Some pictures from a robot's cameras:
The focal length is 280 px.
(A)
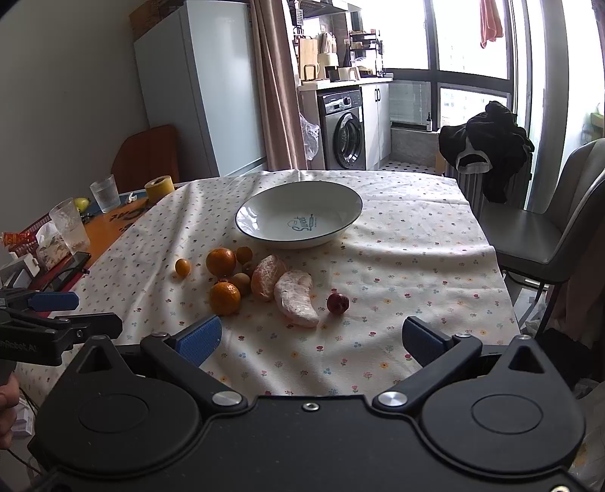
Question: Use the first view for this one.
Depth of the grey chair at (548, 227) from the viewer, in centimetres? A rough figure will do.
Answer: It's 87 centimeters away.

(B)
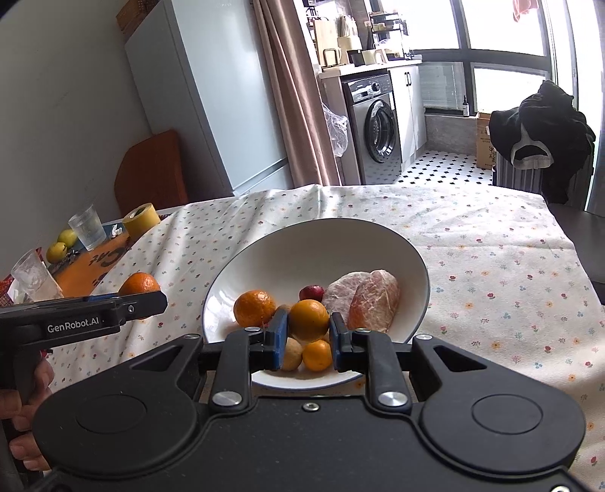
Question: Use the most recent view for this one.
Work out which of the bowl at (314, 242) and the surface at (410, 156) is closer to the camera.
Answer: The bowl at (314, 242), it seems.

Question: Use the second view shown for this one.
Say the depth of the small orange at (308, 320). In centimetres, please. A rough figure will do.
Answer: It's 13 centimeters away.

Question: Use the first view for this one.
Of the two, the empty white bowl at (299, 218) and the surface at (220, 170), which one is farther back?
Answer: The surface at (220, 170) is further.

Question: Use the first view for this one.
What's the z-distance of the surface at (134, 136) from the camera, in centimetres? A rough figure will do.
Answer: 119 centimeters.

